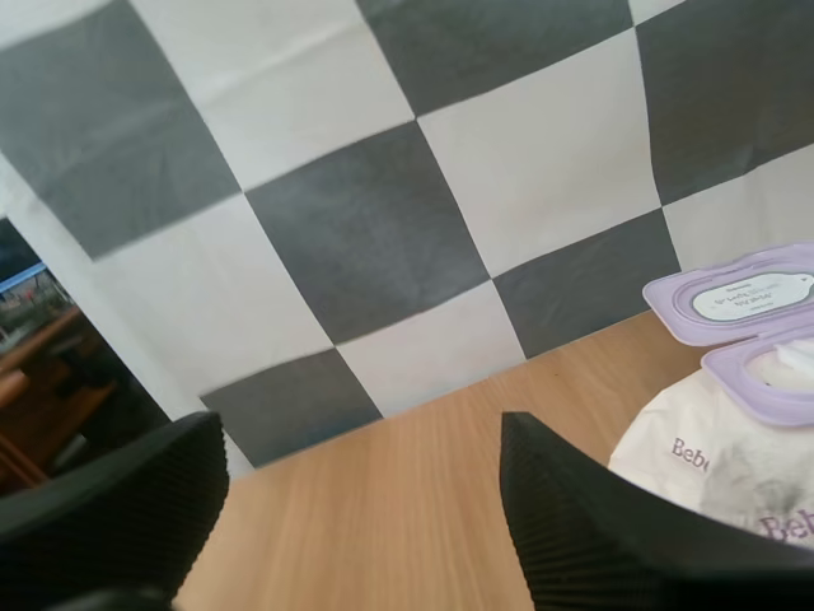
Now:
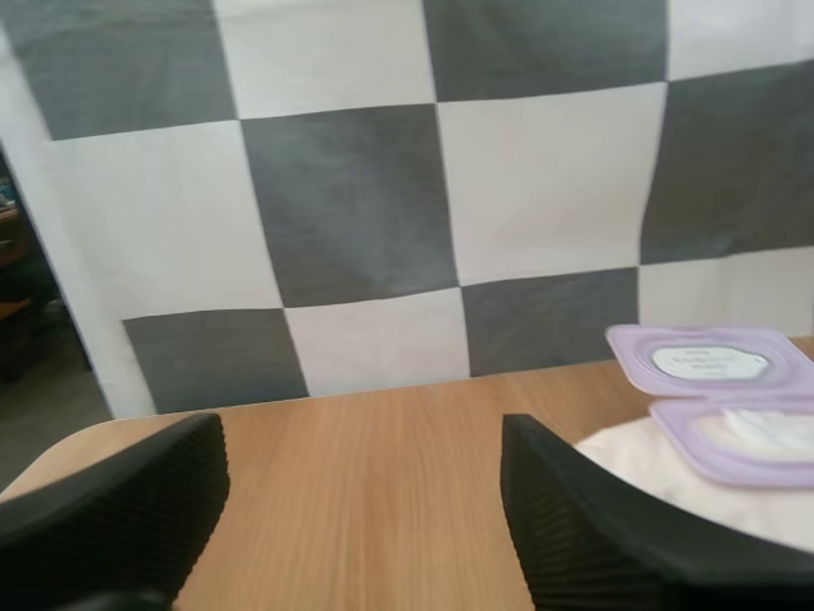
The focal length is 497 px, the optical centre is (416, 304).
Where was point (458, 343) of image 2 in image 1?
[505, 331]
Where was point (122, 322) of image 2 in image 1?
[200, 398]
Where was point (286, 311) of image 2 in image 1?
[338, 348]
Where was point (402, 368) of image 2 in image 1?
[460, 369]
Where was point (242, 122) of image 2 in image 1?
[246, 194]
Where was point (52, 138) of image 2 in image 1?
[92, 259]
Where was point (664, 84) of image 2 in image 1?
[632, 30]
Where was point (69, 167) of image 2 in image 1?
[114, 278]
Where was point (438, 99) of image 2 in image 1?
[416, 115]
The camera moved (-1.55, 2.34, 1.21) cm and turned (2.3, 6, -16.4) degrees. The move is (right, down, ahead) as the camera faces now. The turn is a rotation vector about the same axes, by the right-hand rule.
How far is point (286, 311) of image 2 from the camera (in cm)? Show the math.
Same point in image 1: (338, 348)
Lens distortion: small
Without the rotation = (338, 348) rotated by (-2.3, -6, 16.4) degrees = (271, 337)
Disparity in y = 337 - 311 = 26 px
Pixels from centre = 337 - 304 = 33 px
Depth = (focal length × move down - pixels from centre × move ahead) / disparity = (497 × 2.34 - 33 × 1.21) / 26 = (1162.98 - 39.93) / 26 = 1123.05 / 26 = 43.2 cm
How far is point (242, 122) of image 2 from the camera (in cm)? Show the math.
Same point in image 1: (246, 194)
Lens distortion: small
Without the rotation = (246, 194) rotated by (-2.3, -6, 16.4) degrees = (225, 159)
Disparity in y = 159 - 122 = 37 px
Pixels from centre = 159 - 304 = -145 px
Depth = (focal length × move down - pixels from centre × move ahead) / disparity = (497 × 2.34 - (-145) × 1.21) / 37 = (1162.98 - (-175.45)) / 37 = 1338.43 / 37 = 36.2 cm
